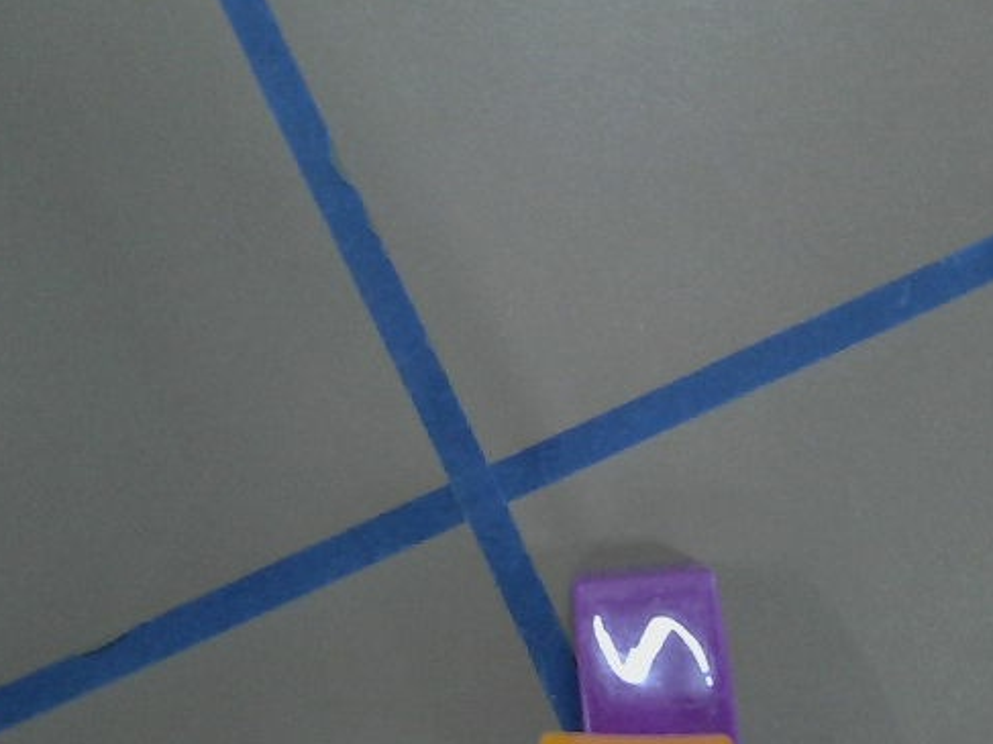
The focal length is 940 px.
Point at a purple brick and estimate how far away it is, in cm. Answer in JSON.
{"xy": [653, 657], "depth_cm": 19.6}
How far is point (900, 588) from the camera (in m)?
0.222
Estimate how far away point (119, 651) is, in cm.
22.4
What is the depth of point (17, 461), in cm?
22.4
